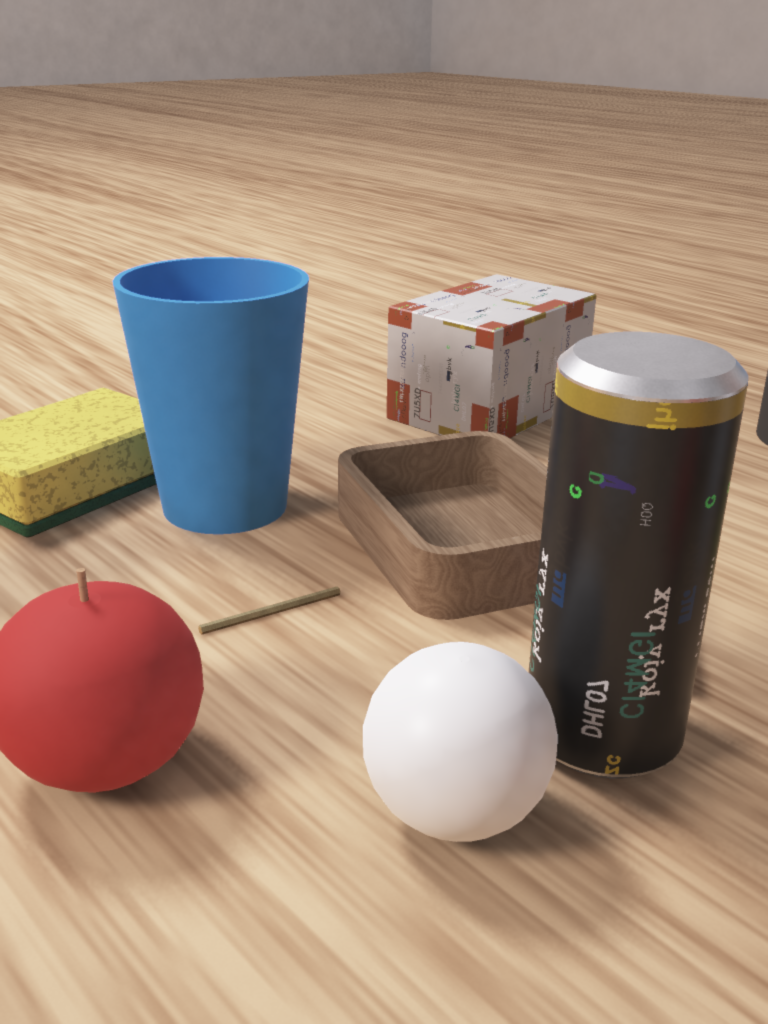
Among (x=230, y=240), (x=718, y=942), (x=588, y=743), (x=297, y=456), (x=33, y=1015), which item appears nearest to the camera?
(x=33, y=1015)

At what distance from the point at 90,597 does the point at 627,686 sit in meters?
0.163

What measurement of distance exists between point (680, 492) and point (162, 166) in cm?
142.0

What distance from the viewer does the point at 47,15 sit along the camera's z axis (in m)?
2.894

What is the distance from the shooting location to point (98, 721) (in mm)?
290

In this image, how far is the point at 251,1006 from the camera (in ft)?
0.834

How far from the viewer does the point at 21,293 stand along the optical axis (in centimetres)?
86.5

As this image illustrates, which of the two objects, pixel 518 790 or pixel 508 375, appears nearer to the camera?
pixel 518 790

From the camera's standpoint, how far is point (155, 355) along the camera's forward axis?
436 millimetres

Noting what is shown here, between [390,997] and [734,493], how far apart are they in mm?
350

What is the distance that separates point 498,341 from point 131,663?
0.317 m

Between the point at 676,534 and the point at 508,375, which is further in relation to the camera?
the point at 508,375

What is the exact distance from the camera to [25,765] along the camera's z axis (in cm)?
30.0

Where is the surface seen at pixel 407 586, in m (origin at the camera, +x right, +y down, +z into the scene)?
(0.010, 0.030, 0.422)

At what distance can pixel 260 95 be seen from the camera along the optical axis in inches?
108.43

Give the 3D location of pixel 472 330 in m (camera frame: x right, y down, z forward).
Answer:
(0.047, -0.097, 0.553)

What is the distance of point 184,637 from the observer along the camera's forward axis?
31.6cm
